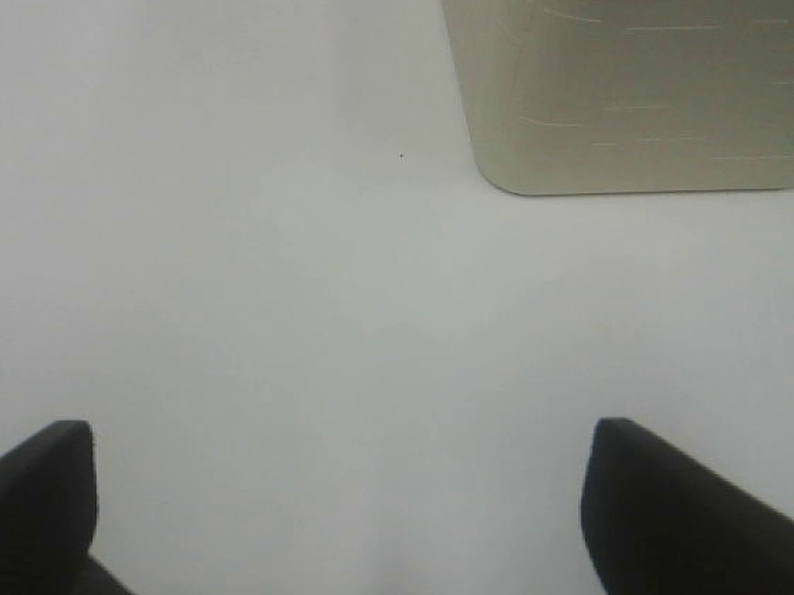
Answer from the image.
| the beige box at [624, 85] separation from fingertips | 11.7 in. |
